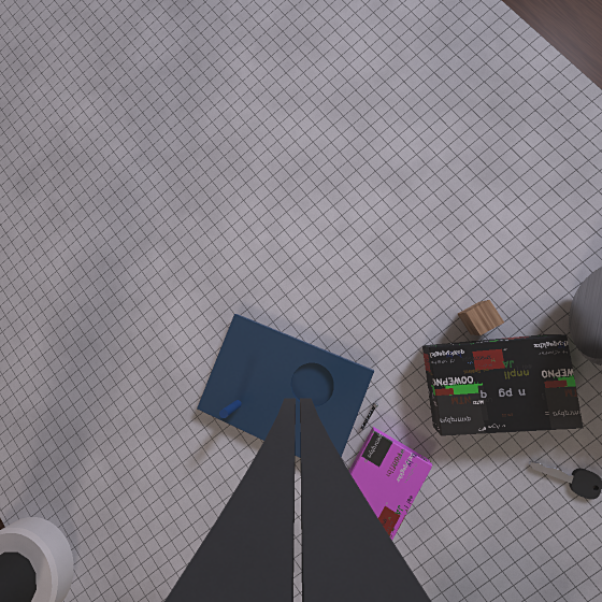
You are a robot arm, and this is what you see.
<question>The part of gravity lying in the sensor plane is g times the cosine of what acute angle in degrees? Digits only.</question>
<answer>81</answer>
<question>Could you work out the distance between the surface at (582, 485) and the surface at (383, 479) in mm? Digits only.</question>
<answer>151</answer>
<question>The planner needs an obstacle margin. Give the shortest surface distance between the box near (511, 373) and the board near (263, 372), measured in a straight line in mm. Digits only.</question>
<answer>43</answer>
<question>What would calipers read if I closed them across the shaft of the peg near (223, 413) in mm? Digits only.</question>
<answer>7</answer>
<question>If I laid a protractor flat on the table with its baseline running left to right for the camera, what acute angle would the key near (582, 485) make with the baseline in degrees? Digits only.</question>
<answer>19</answer>
